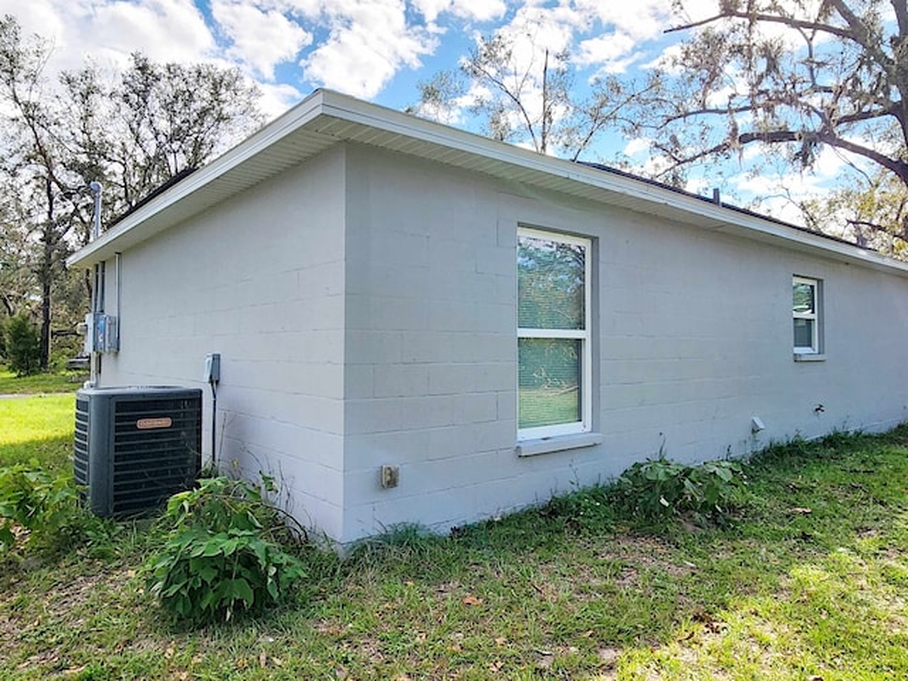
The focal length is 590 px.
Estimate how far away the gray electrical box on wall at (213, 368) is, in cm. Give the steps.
Endpoints: (213, 353), (212, 383)
Actual span ≈ 24.9 cm
Span in the image = sqrt((213 - 212)^2 + (383 - 353)^2) = 30 px
Depth = focal length * actual span / span in the image = 590 * 24.9 / 30 = 489.7 cm
